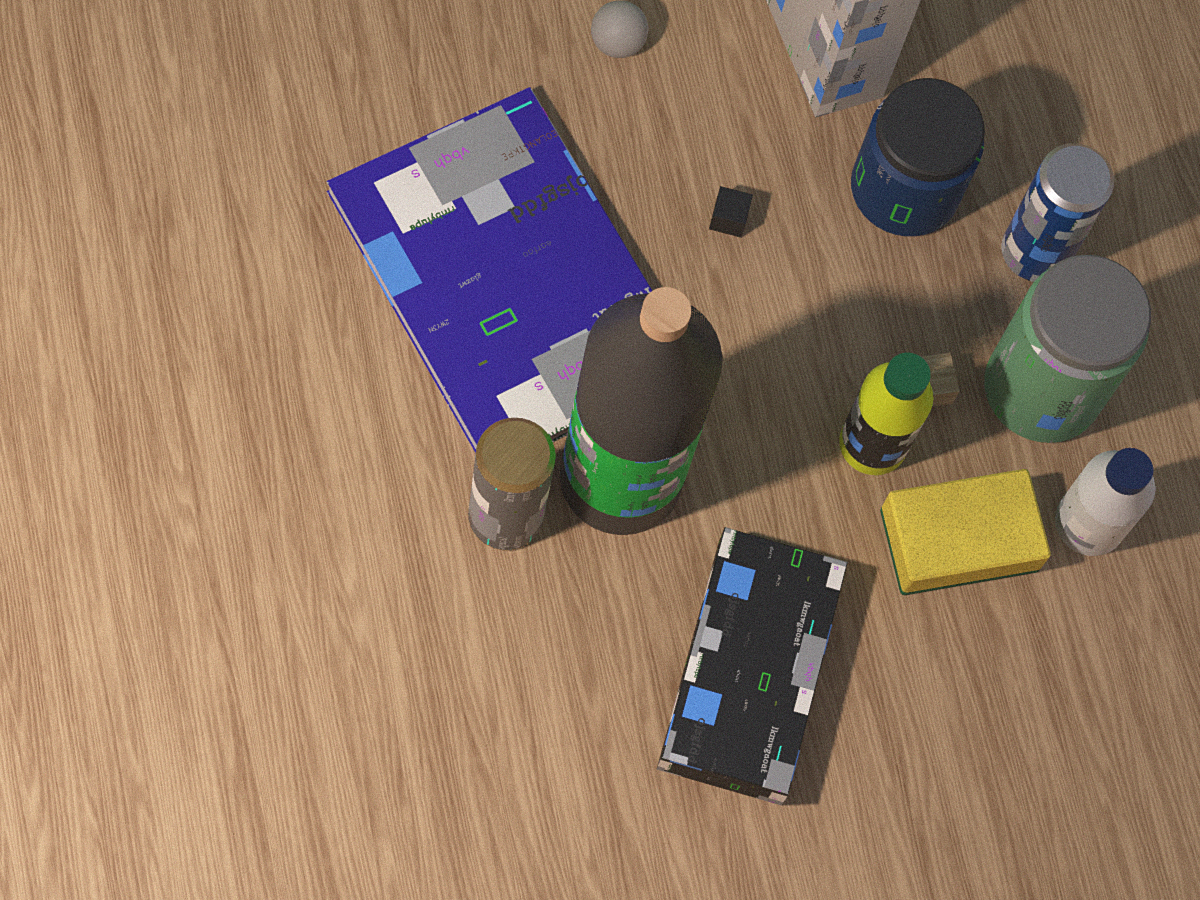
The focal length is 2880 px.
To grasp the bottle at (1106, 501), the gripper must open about 5cm.
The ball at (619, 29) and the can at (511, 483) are 41cm apart.
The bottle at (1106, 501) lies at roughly 198cm from the camera.
